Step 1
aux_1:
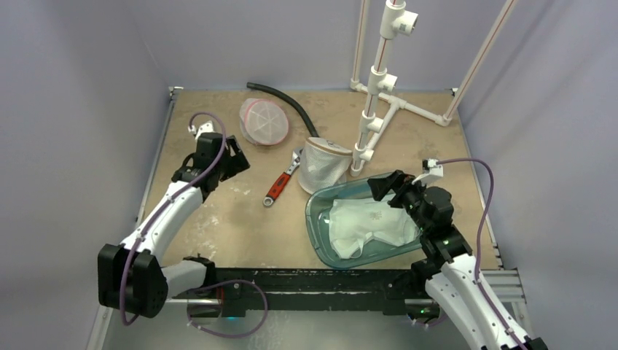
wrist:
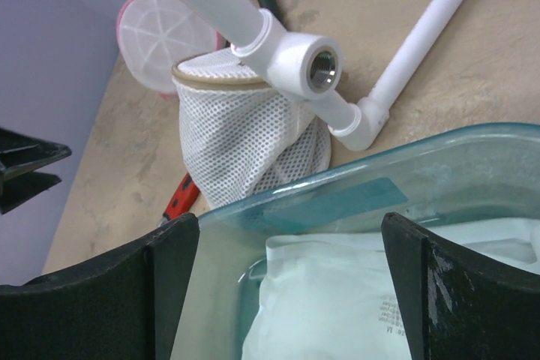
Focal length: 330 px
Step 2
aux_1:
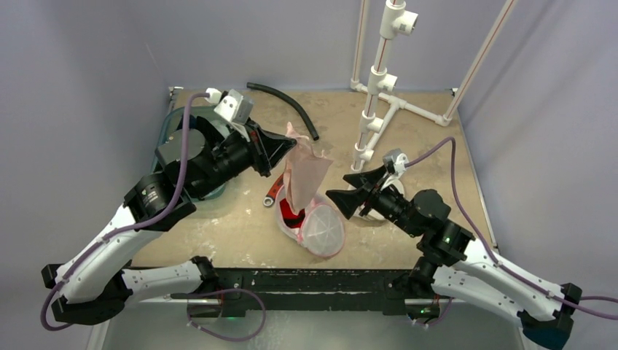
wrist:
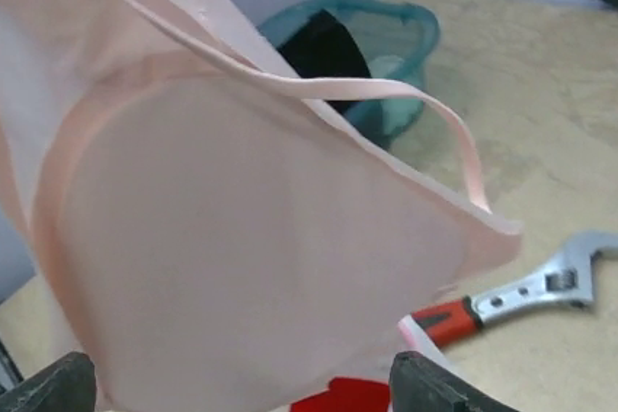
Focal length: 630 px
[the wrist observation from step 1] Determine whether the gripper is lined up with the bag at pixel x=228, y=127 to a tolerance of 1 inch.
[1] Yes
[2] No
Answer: [2]
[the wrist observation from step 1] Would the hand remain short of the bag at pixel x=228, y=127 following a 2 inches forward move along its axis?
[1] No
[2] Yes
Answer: [2]
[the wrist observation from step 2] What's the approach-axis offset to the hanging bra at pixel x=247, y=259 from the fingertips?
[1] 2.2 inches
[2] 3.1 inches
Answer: [1]
